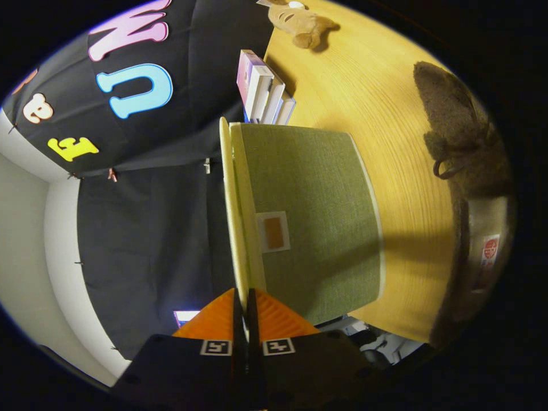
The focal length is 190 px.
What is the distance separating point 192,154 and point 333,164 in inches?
39.80

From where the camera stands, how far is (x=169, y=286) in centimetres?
86.3

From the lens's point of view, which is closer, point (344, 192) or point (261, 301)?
point (261, 301)

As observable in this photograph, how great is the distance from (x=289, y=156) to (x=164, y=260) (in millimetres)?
1038

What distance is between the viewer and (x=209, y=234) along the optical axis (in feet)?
3.236

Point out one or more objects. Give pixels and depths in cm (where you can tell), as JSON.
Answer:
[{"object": "soft toy", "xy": [300, 22]}, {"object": "green storage box", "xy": [314, 223], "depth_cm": 17.7}, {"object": "brown shoe", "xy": [462, 137]}, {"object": "wooden table", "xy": [377, 97], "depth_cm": 17.2}]

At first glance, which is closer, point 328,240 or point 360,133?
point 328,240

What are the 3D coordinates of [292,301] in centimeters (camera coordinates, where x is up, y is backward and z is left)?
(-10.1, -15.2, -2.1)

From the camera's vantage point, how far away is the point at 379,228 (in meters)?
0.212

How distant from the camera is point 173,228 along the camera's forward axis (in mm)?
948

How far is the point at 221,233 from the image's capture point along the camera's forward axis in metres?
1.004

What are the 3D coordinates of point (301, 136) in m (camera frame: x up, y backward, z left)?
(0.089, -0.196, -0.033)

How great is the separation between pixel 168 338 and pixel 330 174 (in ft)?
0.693

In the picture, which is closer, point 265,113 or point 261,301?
point 261,301

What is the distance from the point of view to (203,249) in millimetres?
959

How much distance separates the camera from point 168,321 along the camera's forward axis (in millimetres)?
799

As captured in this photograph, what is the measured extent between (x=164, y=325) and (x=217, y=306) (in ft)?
3.975

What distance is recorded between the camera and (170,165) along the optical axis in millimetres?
1015
